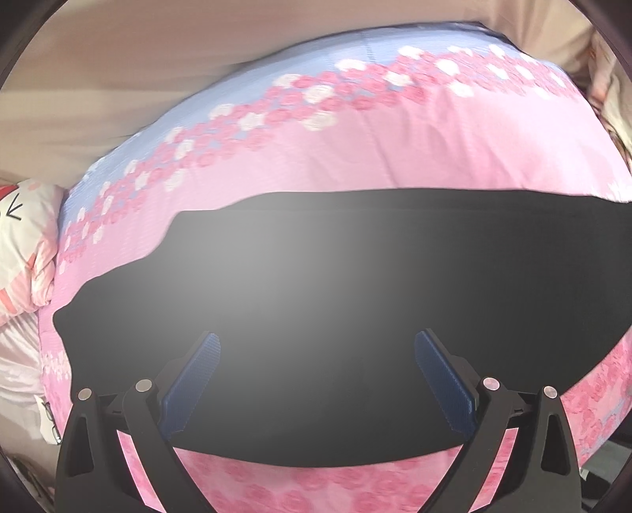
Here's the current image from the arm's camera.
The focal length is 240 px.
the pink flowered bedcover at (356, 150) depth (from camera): 8.3 inches
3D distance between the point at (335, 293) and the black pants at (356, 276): 0.7 inches
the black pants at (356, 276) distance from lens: 6.6 inches
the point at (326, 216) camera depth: 7.2 inches
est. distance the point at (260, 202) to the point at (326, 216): 2.3 inches
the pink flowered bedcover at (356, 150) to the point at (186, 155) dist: 8.6 inches
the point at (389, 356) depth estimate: 5.9 inches
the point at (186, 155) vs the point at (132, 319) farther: The point at (186, 155)
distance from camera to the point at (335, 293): 6.6 inches
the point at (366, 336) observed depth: 6.2 inches
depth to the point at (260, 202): 7.7 inches
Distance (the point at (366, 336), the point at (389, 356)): 0.8 inches
